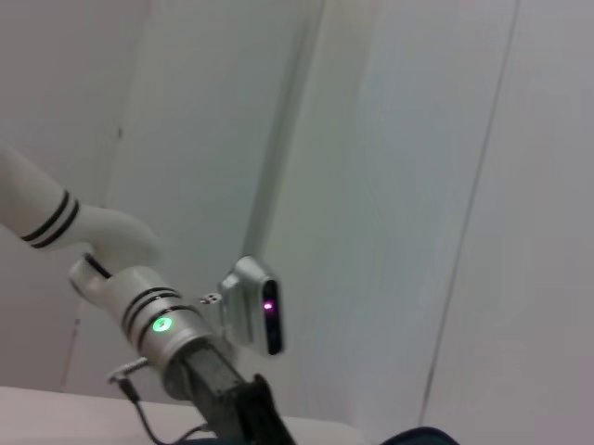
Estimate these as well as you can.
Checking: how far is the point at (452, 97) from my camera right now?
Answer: About 84 cm
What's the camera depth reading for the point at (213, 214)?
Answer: About 147 cm
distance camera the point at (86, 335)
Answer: About 152 cm
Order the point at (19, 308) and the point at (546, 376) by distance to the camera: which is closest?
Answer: The point at (546, 376)
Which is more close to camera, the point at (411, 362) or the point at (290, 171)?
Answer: The point at (411, 362)
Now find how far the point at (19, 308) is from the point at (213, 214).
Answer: About 56 cm
